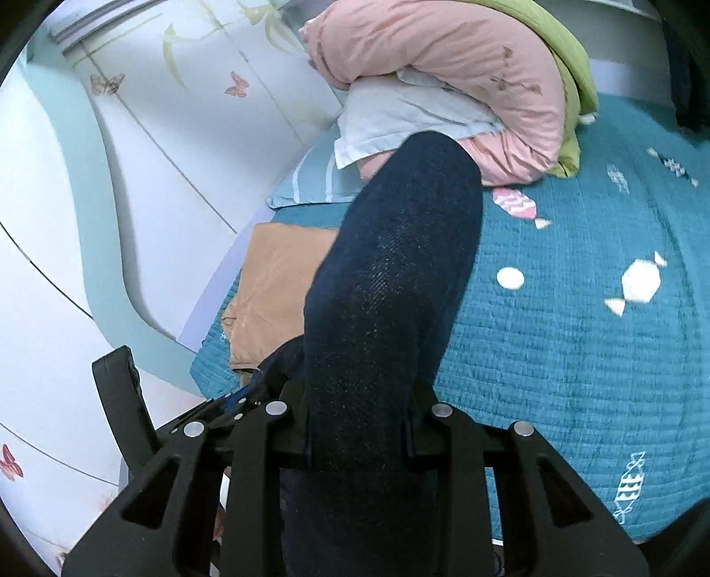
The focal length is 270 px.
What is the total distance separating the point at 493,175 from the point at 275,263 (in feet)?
1.429

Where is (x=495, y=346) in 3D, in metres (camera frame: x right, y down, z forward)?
(0.189, 0.076, 0.328)

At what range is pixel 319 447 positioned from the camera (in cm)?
7.5

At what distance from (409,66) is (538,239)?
16.03 inches

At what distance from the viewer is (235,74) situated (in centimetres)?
57.6

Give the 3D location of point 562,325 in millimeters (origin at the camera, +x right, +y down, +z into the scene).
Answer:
(282, 49, 292)

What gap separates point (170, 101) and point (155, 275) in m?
0.447

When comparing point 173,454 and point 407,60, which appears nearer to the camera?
point 173,454

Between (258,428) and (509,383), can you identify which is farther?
(509,383)

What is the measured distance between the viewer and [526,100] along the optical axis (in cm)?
31.1

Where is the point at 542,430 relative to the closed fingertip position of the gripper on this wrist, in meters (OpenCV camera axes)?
(0.221, 0.130, 0.106)

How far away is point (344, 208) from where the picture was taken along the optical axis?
657mm

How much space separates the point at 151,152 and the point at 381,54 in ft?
1.807

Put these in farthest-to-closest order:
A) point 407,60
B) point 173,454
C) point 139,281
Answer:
point 139,281 → point 407,60 → point 173,454

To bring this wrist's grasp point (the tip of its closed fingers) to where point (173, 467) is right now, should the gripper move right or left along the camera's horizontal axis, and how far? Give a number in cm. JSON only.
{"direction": "left", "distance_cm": 5.2}

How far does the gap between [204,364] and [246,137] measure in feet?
2.054

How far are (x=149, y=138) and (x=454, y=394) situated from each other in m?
0.797

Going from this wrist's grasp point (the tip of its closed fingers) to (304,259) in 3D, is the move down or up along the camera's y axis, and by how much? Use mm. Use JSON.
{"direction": "up", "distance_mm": 85}

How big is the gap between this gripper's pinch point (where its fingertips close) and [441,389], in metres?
0.249

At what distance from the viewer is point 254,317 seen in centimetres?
41.6

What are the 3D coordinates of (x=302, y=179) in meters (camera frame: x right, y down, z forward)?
(-0.145, -0.307, 0.716)

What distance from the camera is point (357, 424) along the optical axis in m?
0.077

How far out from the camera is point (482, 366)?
12.66 inches

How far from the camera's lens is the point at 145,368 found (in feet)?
1.530

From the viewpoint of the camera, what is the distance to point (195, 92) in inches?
19.54

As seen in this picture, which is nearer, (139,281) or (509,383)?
(509,383)

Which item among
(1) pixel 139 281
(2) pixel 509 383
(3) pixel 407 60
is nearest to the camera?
(2) pixel 509 383
